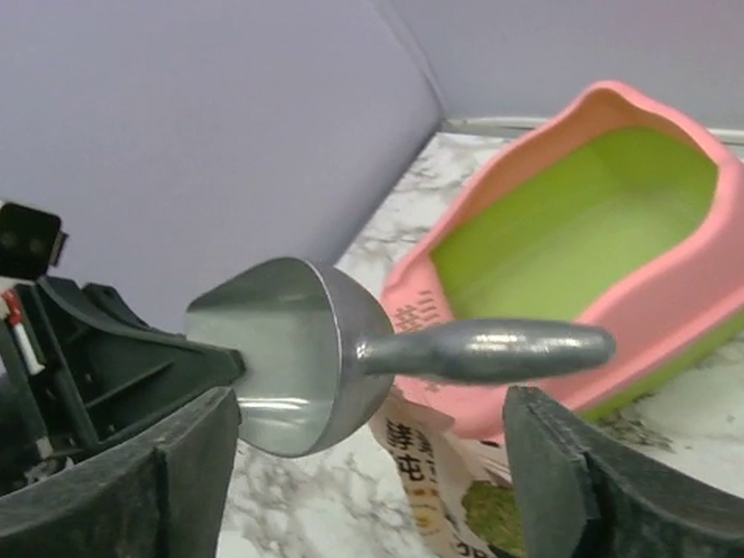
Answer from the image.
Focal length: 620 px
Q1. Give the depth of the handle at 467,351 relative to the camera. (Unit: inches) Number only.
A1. 7.1

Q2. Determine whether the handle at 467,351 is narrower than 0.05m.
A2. Yes

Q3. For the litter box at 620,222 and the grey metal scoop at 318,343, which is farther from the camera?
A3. litter box

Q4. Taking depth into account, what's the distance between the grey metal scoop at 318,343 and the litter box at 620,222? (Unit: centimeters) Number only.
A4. 50.1

